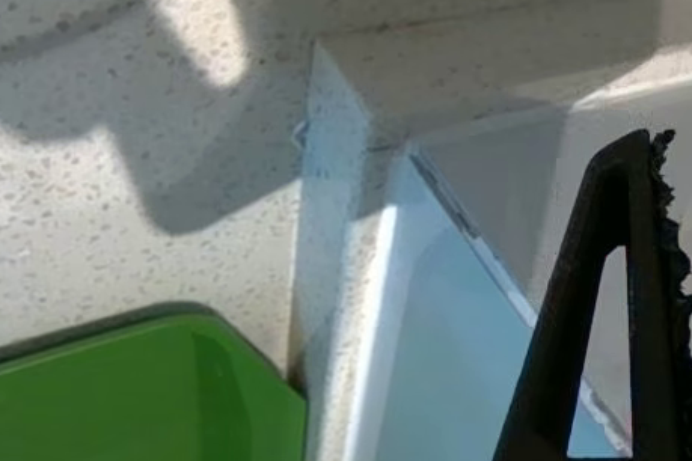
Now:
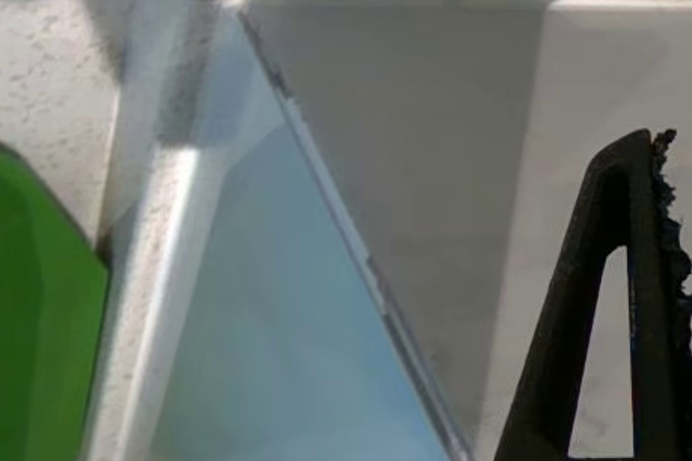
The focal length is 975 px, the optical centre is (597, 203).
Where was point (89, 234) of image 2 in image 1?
[280, 366]
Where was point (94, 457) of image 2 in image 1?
out of view
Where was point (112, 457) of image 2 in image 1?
out of view
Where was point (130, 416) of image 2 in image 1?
out of view
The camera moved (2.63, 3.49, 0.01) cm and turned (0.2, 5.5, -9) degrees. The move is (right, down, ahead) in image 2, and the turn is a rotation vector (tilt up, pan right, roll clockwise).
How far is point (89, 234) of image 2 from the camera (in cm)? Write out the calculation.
Match in image 1: (280, 366)
Lens distortion: small
With the camera's turn undone = (280, 366) rotated by (-0.2, -5.5, 9) degrees = (150, 315)
Shift in y = 315 - 234 = 81 px
Pixels from centre = 315 - 203 = 112 px
Depth = (focal length · move down - pixels from centre · move ahead) / shift = (975 · 3.49 - 112 · 0.01) / 81 = (3402.75 - 1.12) / 81 = 3401.63 / 81 = 42.0 cm
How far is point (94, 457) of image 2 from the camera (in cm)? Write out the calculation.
Match in image 1: out of view, so can't triangulate
Depth by eye ≈ 50.1 cm
